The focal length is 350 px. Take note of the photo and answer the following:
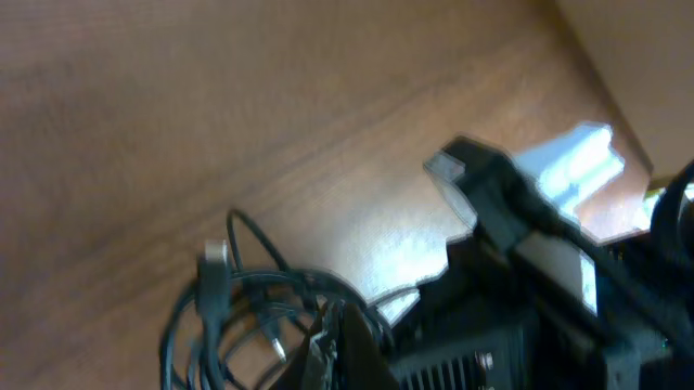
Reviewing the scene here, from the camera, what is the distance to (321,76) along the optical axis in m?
0.340

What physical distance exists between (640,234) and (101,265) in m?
0.303

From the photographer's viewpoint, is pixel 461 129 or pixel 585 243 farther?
pixel 461 129

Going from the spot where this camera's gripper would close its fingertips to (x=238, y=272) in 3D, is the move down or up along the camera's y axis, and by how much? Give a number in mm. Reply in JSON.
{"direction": "down", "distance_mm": 21}

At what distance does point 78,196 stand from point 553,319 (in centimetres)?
26.8

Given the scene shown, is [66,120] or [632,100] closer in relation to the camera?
[66,120]

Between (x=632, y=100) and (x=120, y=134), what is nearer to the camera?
(x=120, y=134)

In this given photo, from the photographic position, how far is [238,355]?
0.241 m

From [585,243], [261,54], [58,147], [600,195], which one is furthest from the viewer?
[600,195]

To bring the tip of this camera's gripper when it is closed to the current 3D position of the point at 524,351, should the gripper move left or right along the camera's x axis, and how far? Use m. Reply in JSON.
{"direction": "right", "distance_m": 0.073}

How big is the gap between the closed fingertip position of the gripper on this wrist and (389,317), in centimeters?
22.9

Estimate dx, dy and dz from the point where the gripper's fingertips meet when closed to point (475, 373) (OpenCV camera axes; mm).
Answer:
(56, 42, 54)

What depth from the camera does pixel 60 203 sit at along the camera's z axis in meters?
0.213

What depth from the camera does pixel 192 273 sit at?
9.43 inches

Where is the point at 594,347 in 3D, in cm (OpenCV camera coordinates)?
(9.0, 5.5, 12.7)

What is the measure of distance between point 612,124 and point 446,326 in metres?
0.714

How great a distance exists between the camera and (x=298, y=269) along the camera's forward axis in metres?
0.278

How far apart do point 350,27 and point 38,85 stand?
27.6cm

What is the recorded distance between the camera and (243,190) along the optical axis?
10.74 inches

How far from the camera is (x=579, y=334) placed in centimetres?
13.3

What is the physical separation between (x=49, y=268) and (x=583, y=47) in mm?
877

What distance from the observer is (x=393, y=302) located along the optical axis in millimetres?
316

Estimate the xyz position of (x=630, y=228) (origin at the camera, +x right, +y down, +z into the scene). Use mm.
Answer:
(482, 55, 593)

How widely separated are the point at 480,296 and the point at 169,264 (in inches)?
7.65

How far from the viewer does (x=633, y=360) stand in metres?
0.124

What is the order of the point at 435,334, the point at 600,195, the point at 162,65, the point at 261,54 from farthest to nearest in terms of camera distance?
the point at 600,195
the point at 261,54
the point at 162,65
the point at 435,334

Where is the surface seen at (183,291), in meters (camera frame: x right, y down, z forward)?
(-0.109, 0.064, 0.234)
